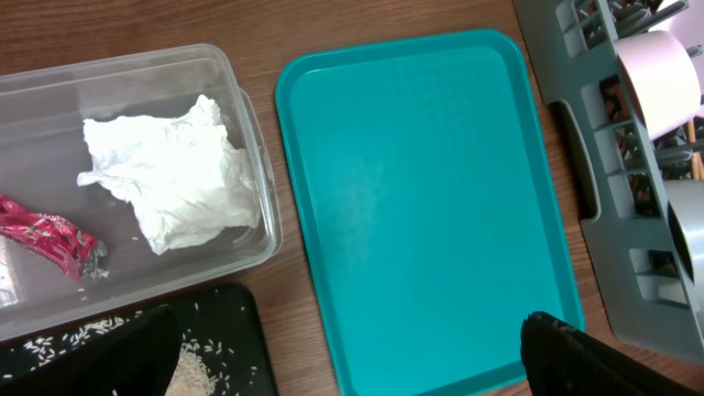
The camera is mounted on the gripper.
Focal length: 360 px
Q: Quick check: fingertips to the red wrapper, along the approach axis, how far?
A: 20.5 centimeters
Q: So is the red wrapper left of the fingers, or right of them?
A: left
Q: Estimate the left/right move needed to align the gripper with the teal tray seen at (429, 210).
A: 8.9 centimeters to the right
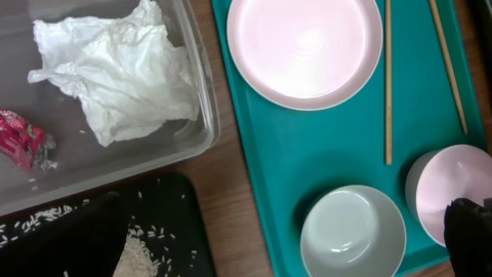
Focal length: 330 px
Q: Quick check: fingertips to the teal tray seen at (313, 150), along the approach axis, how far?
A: 26.3 centimeters
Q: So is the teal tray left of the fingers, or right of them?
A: right
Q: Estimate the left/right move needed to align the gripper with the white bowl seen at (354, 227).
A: 8.0 centimeters to the right
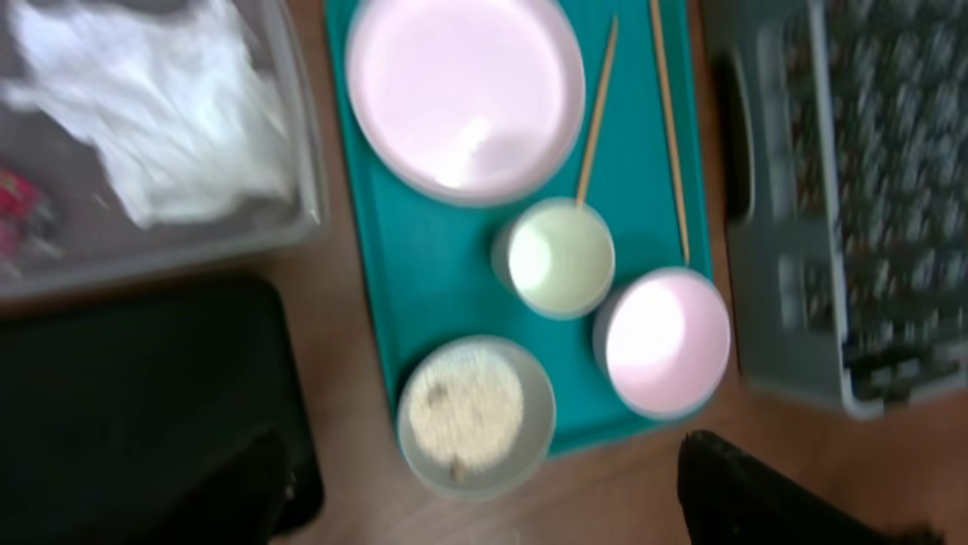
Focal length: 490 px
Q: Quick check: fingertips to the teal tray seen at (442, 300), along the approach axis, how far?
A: 27.8 centimeters
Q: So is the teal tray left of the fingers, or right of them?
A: left
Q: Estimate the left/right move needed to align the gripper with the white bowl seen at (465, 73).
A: 1.6 centimeters to the left
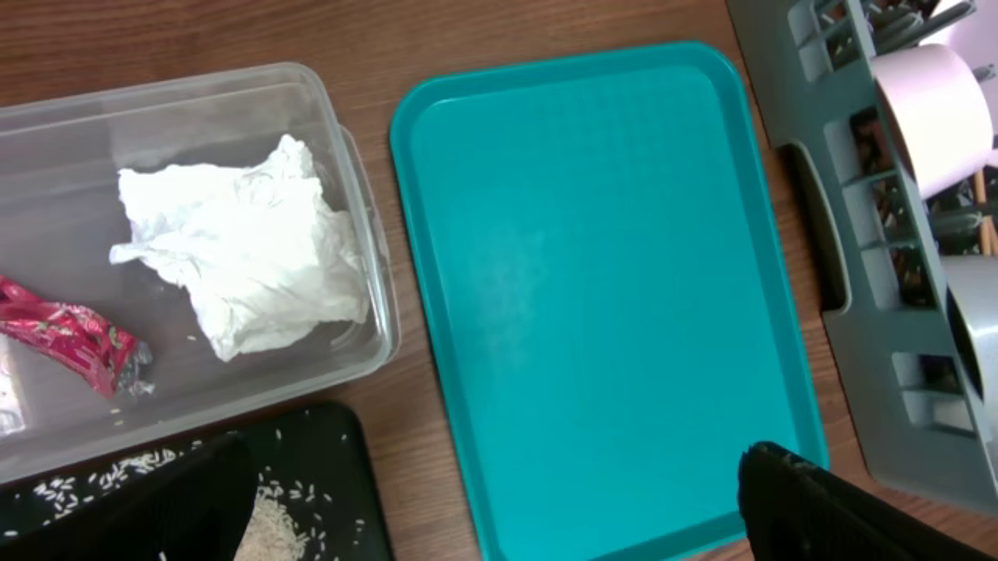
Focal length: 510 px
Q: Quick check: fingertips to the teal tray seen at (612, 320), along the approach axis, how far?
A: 29.0 centimeters
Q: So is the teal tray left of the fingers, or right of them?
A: right
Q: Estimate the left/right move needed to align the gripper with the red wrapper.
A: 28.1 centimeters to the left
